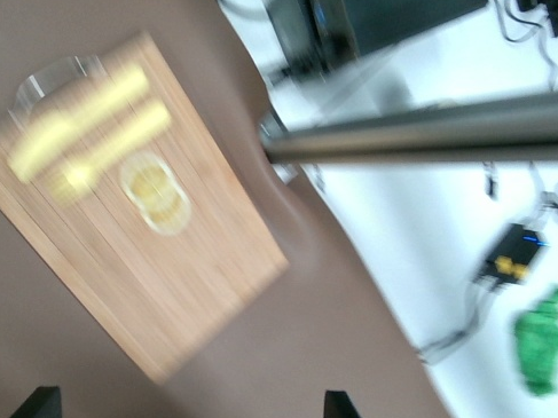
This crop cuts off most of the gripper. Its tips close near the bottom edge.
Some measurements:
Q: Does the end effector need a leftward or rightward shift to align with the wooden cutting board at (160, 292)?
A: It's left for the wooden cutting board.
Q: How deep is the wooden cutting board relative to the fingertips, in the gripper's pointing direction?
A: The wooden cutting board is 14.6 in ahead.
